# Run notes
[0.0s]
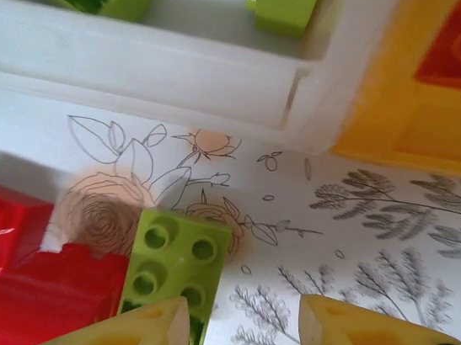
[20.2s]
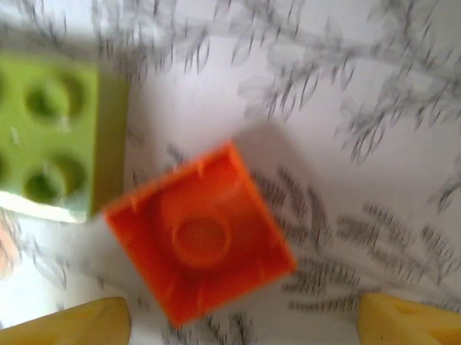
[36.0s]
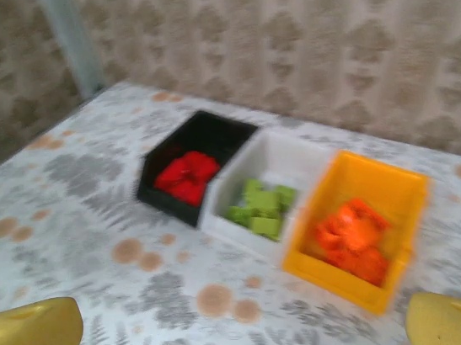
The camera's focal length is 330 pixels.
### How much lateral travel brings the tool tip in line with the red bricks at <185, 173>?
Left by 81 millimeters

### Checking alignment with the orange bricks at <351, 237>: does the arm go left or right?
Right

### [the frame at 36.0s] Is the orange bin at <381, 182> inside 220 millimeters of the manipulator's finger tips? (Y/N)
N

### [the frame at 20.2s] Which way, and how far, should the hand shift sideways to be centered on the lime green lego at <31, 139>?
Left by 42 millimeters

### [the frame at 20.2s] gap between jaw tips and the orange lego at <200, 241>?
32 millimeters

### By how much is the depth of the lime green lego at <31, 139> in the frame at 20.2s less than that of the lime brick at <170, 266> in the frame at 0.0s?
48 millimeters

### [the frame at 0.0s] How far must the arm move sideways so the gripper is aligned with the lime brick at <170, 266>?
Left by 25 millimeters

